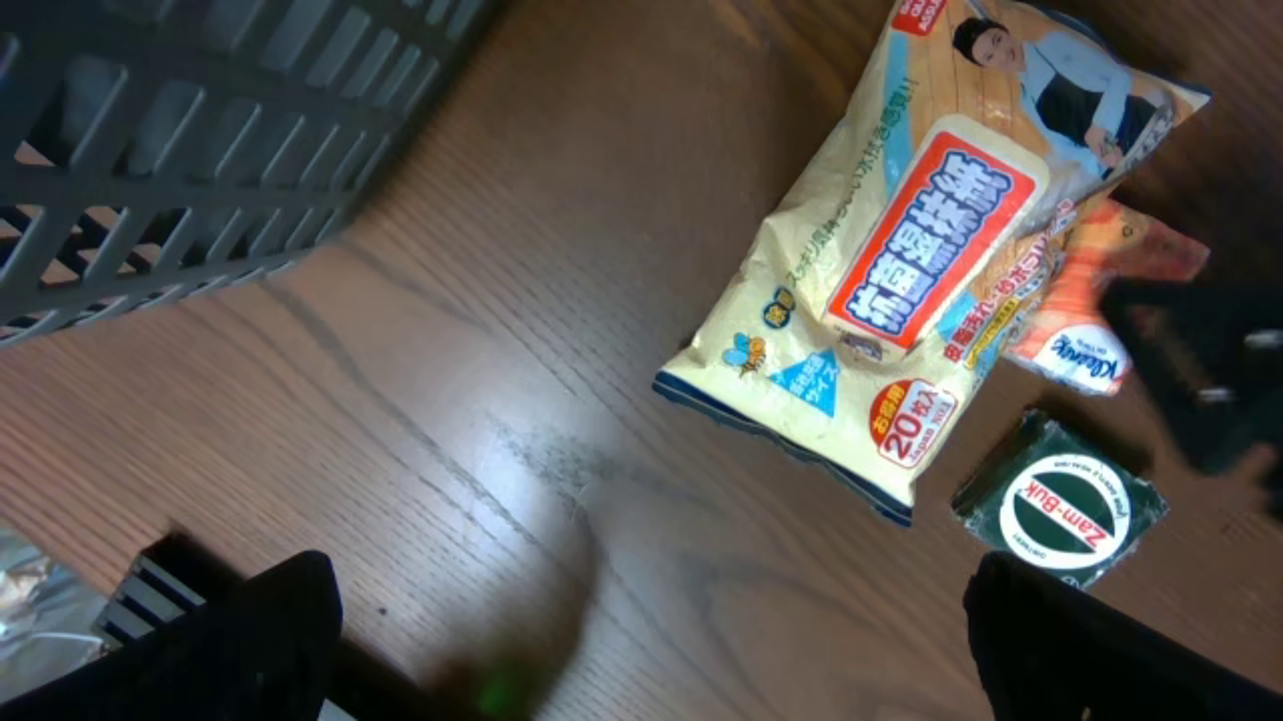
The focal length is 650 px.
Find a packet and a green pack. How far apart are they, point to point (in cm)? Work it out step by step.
Packet: pixel (959, 159), depth ≈ 24.7 cm
Green pack: pixel (1053, 503), depth ≈ 28.8 cm
Difference in the image plane ≈ 15.4 cm
Depth difference = 28.8 − 24.7 = 4.1 cm
Total distance = √(difference in the image plane² + depth difference²) = √(15.4² + 4.1²) = 15.9 cm
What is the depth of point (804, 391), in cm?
28.0
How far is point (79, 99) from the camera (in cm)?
12.9
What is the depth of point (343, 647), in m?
0.363
